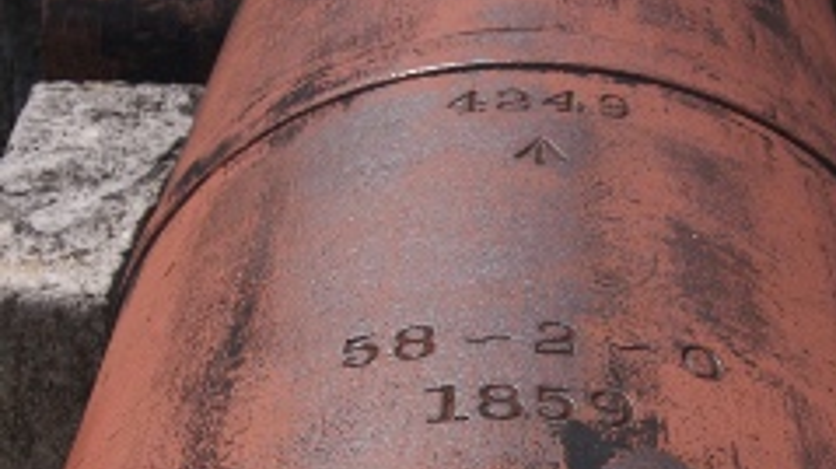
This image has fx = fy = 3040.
Prompt: Give me the direct distance from the surface at (655, 397) to the engraved date 1859 seen at (526, 404). Give it in m. Format: JSON
Response: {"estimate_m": 0.09}

Prompt: What's the camera's distance to the engraved date 1859 in m? Format: JSON
Response: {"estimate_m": 1.95}

Prompt: Is the separation between the surface at (655, 397) and the camera under 4.8 metres? Format: JSON
Response: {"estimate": true}

Prompt: Work out how far the surface at (655, 320) is from the camera's viewpoint. Give it in m. Format: JSON
Response: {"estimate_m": 2.02}

